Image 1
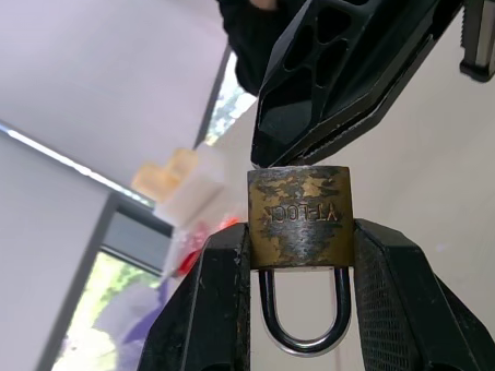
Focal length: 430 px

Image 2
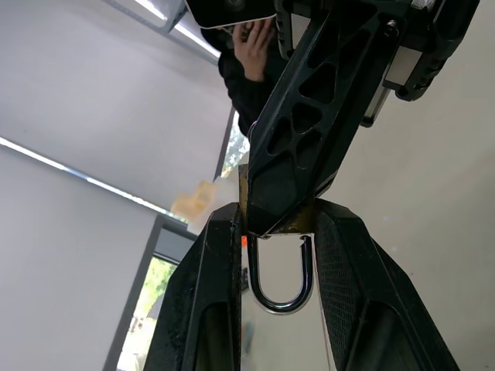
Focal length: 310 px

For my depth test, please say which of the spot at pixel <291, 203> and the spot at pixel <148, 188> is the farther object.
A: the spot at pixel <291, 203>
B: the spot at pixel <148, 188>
B

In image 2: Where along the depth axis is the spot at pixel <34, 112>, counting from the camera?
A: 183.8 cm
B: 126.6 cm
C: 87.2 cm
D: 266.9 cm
C

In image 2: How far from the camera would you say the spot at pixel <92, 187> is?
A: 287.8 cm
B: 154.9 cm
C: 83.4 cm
C

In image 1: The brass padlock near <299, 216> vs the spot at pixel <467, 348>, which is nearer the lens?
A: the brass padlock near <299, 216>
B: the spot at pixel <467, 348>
B

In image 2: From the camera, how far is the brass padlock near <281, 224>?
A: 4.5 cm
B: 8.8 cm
B

